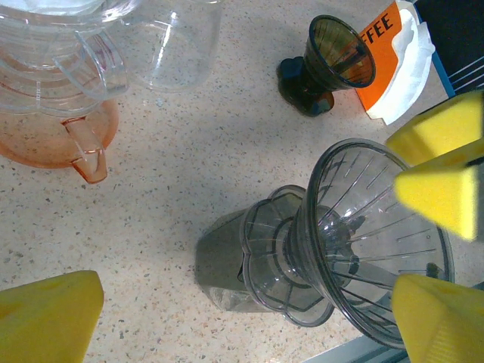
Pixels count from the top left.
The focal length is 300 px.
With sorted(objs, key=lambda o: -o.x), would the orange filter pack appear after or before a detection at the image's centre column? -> Before
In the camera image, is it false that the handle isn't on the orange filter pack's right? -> No
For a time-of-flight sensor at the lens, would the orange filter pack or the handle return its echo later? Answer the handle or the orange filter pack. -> The orange filter pack
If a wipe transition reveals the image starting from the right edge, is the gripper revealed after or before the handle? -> Before
